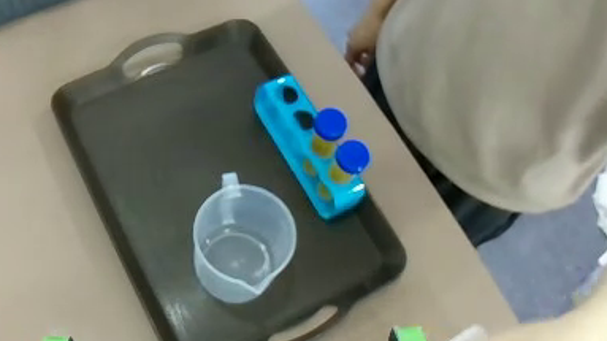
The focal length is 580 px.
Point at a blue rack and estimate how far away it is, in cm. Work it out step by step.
Pixel: (284, 108)
Edge pixels: (268, 82), (348, 210)
Size in the image = √((348 - 268)² + (210 - 82)²) = 151 px
True size ≈ 17.4 cm
Distance = focal length × true size / size in the image = 580 × 17.4 / 151 = 66.8 cm
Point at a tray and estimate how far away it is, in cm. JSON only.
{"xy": [154, 124], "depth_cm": 69.5}
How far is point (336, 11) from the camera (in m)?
1.95
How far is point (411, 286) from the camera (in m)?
0.64
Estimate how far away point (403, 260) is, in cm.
61.8
